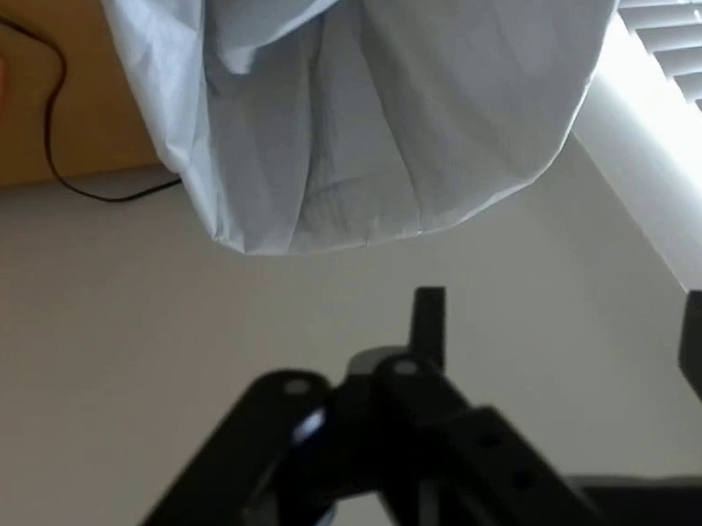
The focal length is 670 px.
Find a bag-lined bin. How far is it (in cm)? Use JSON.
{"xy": [472, 104], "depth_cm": 39.5}
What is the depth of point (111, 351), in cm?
56.6
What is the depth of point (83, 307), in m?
0.586
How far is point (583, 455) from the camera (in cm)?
55.1
